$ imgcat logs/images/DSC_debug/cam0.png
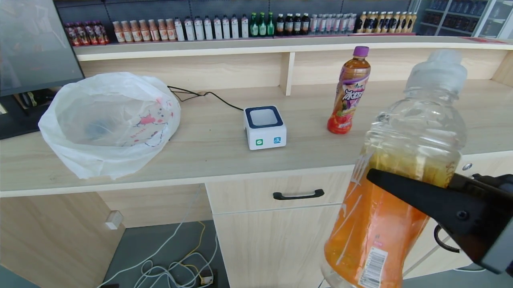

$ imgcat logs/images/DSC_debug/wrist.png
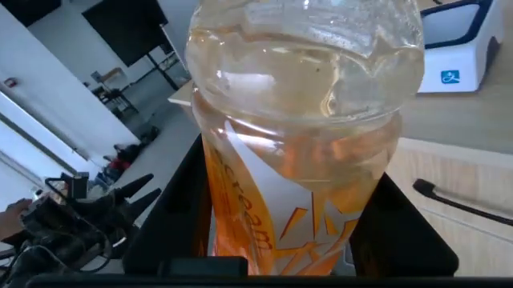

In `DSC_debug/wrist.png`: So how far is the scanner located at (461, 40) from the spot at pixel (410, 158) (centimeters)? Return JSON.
{"answer_cm": 13.9}

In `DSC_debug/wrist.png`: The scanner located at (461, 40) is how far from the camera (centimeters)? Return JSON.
{"answer_cm": 28.6}

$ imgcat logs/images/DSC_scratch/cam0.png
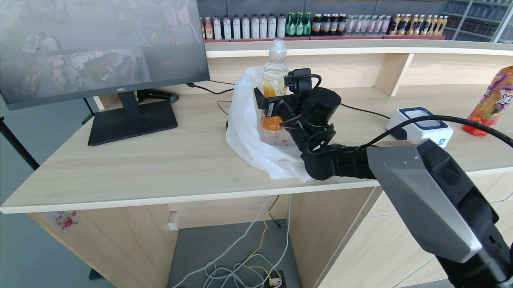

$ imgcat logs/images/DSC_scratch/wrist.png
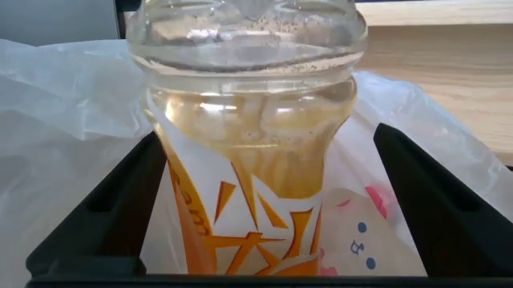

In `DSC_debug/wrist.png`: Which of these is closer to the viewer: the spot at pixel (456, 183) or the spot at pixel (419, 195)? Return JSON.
{"answer": "spot at pixel (456, 183)"}

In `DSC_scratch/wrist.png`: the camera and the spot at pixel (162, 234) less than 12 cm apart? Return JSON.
{"answer": false}

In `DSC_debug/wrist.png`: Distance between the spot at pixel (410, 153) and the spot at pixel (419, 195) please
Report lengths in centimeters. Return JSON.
{"answer_cm": 9.2}

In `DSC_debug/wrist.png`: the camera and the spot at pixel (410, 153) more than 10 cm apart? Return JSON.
{"answer": true}

